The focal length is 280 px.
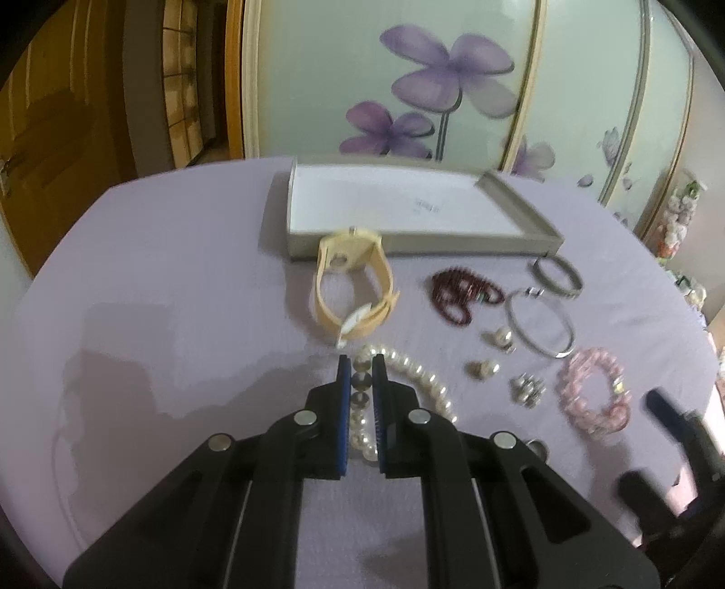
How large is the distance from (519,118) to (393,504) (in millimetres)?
1008

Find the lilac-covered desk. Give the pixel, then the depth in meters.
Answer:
(181, 317), 0.172 meters

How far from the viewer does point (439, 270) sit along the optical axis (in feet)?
0.768

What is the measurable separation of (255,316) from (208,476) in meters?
0.139

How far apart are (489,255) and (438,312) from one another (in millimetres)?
106

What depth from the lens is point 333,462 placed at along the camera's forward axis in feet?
0.210

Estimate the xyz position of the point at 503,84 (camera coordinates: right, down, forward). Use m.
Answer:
(0.435, -0.648, 0.583)

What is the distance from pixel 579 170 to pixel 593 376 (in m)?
1.234

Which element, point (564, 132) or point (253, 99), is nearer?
point (253, 99)

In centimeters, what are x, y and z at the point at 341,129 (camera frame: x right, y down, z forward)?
(-5.5, -45.6, 66.6)

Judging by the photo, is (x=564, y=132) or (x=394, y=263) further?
(x=564, y=132)

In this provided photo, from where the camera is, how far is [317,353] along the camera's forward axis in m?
0.167

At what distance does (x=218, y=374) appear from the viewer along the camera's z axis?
0.487ft

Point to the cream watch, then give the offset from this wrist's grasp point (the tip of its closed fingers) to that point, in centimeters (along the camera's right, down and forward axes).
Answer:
[354,290], offset (-0.5, -3.8, 7.7)

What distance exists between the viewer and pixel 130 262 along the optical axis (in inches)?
8.09

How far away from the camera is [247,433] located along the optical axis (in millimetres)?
127

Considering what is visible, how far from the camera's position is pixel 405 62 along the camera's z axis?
535 mm

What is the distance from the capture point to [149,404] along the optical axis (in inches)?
4.90

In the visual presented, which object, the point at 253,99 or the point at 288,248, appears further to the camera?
the point at 253,99
